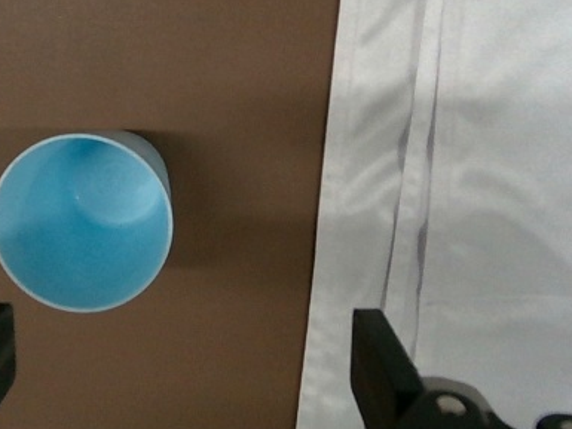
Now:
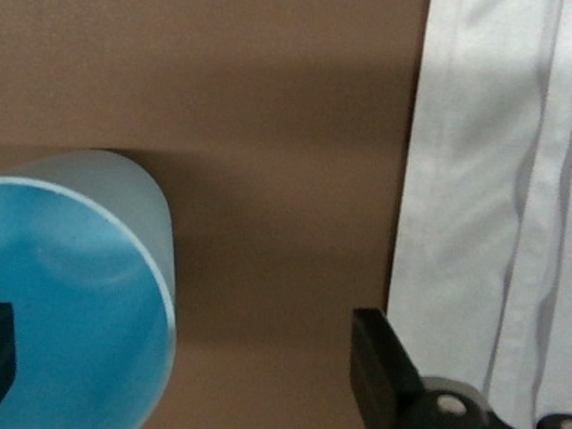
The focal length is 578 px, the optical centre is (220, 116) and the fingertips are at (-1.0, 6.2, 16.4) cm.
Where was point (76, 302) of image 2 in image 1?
[105, 235]
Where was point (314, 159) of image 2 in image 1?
[264, 137]
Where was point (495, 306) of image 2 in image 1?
[388, 233]
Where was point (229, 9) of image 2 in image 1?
[205, 36]
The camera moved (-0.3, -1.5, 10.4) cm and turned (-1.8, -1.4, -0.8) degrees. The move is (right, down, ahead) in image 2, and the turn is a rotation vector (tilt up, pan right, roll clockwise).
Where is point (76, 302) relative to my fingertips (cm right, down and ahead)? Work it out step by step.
Match in image 1: (105, 235)
Lens distortion: small
With the camera's turn undone = (105, 235) rotated by (1.8, 1.4, 0.8) degrees = (119, 214)
Shift in y = 214 - 302 = -88 px
Pixels from centre = 214 - 116 = 98 px
Depth = (focal length * move down - pixels from centre * move ahead) / shift = (578 * (-1.5) - 98 * 10.4) / (-88) = (-867 - 1019.2) / (-88) = -1886.2 / (-88) = 21.4 cm
Right of the camera = (x - centre x) * depth / focal length = (76 - 220) * 21.4 / 578 = -5.3 cm
Down from the camera = (y - centre y) * depth / focal length = (302 - 116) * 21.4 / 578 = 6.9 cm
From the fingertips = (right, down, depth) - fingertips = (-5.3, 6.9, 21.4) - (-1.0, 6.2, 16.4) = (-4.3, 0.7, 5.0) cm
Is that point where the fingertips would close? no
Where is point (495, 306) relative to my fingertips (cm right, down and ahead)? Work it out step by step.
Match in image 1: (388, 233)
Lens distortion: small
With the camera's turn undone = (388, 233) rotated by (1.8, 1.4, 0.8) degrees = (401, 217)
Shift in x = 401 - 495 = -94 px
Pixels from centre = 401 - 220 = 181 px
Depth = (focal length * move right - pixels from centre * move ahead) / shift = (578 * (-0.3) - 181 * 10.4) / (-94) = (-173.4 - 1882.4) / (-94) = -2055.8 / (-94) = 21.9 cm
Right of the camera ~ 10.5 cm
Down from the camera ~ 7.3 cm
From the fingertips = (right, down, depth) - fingertips = (10.5, 7.3, 21.9) - (-1.0, 6.2, 16.4) = (11.5, 1.1, 5.5) cm
Is that point where the fingertips would close? no
